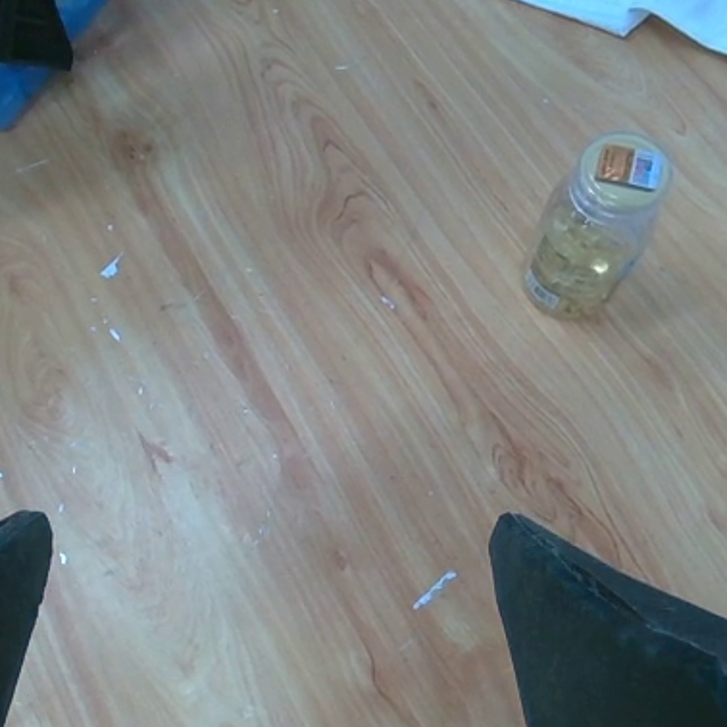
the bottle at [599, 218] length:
4in
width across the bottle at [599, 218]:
2in
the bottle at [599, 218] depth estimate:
13in
